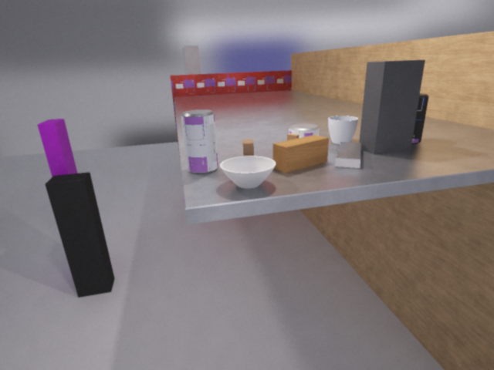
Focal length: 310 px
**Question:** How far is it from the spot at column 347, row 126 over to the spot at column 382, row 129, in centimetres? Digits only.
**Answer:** 10

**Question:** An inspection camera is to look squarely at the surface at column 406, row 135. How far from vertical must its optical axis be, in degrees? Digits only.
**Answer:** 90

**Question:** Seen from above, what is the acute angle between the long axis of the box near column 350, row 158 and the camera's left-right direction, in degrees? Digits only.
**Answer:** 71

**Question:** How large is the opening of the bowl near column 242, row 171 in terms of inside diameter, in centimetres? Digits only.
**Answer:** 9

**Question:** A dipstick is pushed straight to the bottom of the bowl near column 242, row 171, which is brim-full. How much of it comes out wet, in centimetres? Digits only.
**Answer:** 3

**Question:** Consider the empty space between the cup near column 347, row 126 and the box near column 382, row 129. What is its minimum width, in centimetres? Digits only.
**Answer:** 4

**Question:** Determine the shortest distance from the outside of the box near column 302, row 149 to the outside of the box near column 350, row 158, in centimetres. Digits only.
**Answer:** 2

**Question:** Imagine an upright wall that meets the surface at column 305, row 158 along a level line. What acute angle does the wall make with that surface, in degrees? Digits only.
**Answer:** 0

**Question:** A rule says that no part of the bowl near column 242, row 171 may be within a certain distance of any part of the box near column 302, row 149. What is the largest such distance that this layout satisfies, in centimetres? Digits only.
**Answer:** 4

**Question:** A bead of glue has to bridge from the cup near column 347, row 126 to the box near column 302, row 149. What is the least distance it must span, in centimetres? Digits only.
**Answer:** 13

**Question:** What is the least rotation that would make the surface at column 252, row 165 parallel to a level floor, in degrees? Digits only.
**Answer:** 54

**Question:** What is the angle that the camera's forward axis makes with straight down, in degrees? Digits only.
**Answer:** 69

